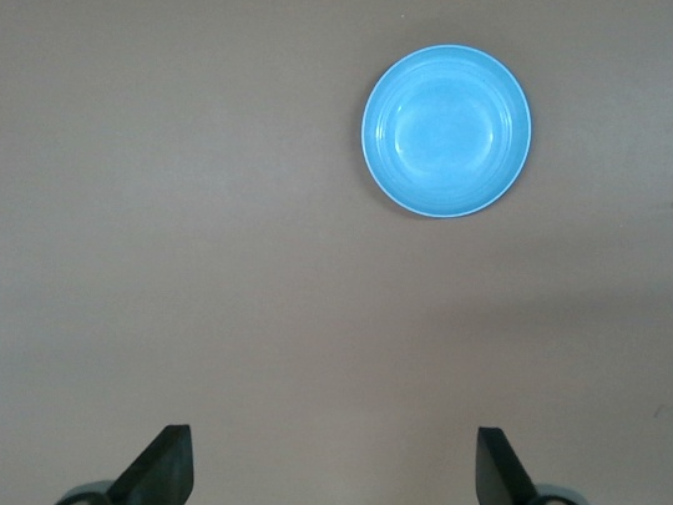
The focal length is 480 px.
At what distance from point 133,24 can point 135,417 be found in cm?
52.3

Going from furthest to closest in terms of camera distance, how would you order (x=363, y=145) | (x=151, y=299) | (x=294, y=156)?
(x=151, y=299), (x=294, y=156), (x=363, y=145)

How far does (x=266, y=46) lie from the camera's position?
0.610 m

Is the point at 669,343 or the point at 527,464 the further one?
the point at 527,464

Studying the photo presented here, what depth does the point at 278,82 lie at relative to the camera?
61.3cm

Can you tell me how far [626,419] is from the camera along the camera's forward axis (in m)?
0.608

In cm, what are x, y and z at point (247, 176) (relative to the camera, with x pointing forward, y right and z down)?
(63.1, -11.3, -9.7)

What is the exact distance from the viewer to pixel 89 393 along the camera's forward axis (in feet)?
2.276

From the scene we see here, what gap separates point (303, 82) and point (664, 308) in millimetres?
539

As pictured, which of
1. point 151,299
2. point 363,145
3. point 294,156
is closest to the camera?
point 363,145

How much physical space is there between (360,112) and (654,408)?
543 millimetres

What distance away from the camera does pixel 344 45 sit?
59.8 cm

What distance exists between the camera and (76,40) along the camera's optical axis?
25.07 inches

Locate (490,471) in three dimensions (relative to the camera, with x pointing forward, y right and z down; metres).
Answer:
(0.129, 0.043, 0.061)

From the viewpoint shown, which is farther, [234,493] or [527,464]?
[234,493]

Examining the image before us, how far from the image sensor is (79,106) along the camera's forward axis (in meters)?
0.647

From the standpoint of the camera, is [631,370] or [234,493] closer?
[631,370]

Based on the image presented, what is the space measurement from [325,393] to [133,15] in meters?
0.542

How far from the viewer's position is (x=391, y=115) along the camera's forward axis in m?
0.592

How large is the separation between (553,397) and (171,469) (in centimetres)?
60.0

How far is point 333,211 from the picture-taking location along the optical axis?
624mm

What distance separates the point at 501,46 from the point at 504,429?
0.489 meters

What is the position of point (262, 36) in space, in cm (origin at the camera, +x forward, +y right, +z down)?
(60.9, -9.0, -26.5)
